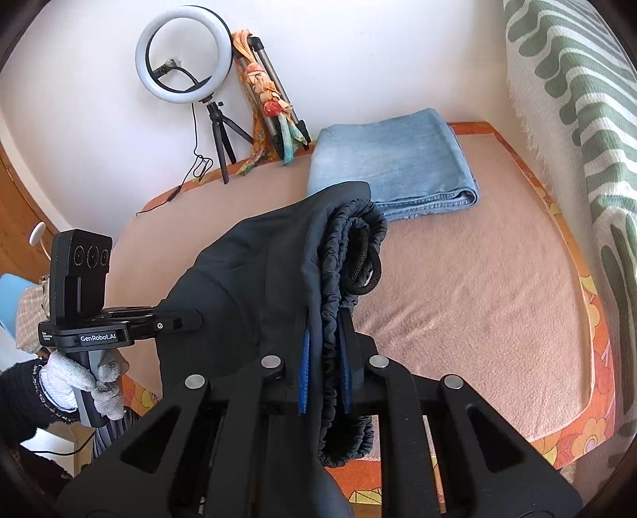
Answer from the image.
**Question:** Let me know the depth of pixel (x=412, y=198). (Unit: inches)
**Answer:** 11.4

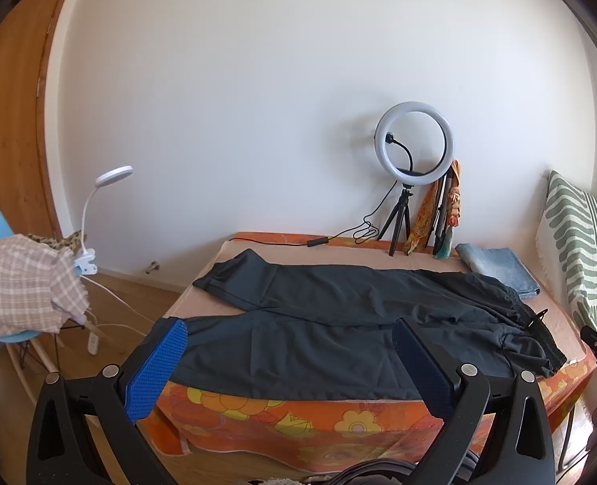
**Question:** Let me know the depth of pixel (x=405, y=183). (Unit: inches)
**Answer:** 26.2

